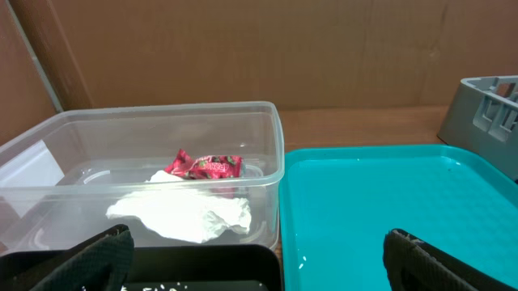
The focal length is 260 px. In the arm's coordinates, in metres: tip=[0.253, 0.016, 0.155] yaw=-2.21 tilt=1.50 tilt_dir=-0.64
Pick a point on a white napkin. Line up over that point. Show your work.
White napkin: at (189, 215)
Where the gripper would land: below the image
Offset right in the image ≈ -0.079 m
Offset up in the image ≈ 0.145 m
Image right, in the arm's axes = (cos(yaw), sin(yaw)) = (cos(-2.21), sin(-2.21)) = (-0.597, -0.803)
Image up, in the arm's axes = (-sin(yaw), cos(yaw)) = (0.803, -0.597)
Move = offset right × image right + offset up × image up = -0.079 × (-0.597, -0.803) + 0.145 × (0.803, -0.597) = (0.164, -0.023) m
Goal = tip + move = (0.253, 0.016) + (0.164, -0.023) = (0.417, -0.007) m
Distance to move = √(0.164² + (-0.023)²) = 0.166 m
Lined up already (within 0.02 m)? 0.166 ≥ 0.02, so no
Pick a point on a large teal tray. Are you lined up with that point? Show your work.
Large teal tray: at (426, 190)
Where the gripper would land: below the image
Offset right in the image ≈ 0.222 m
Offset up in the image ≈ 0.210 m
Image right, in the arm's axes = (cos(yaw), sin(yaw)) = (cos(-2.21), sin(-2.21)) = (-0.597, -0.803)
Image up, in the arm's axes = (-sin(yaw), cos(yaw)) = (0.803, -0.597)
Move = offset right × image right + offset up × image up = 0.222 × (-0.597, -0.803) + 0.210 × (0.803, -0.597) = (0.036, -0.304) m
Goal = tip + move = (0.253, 0.016) + (0.036, -0.304) = (0.289, -0.288) m
Distance to move = √(0.036² + (-0.304)²) = 0.306 m
Lined up (within 0.02 m)? 0.306 ≥ 0.02, so no
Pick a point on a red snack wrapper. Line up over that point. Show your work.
Red snack wrapper: at (211, 166)
Where the gripper would land: below the image
Offset right in the image ≈ -0.064 m
Offset up in the image ≈ 0.209 m
Image right, in the arm's axes = (cos(yaw), sin(yaw)) = (cos(-2.21), sin(-2.21)) = (-0.597, -0.803)
Image up, in the arm's axes = (-sin(yaw), cos(yaw)) = (0.803, -0.597)
Move = offset right × image right + offset up × image up = -0.064 × (-0.597, -0.803) + 0.209 × (0.803, -0.597) = (0.206, -0.073) m
Goal = tip + move = (0.253, 0.016) + (0.206, -0.073) = (0.459, -0.057) m
Distance to move = √(0.206² + (-0.073)²) = 0.219 m
Lined up already (within 0.02 m)? 0.219 ≥ 0.02, so no
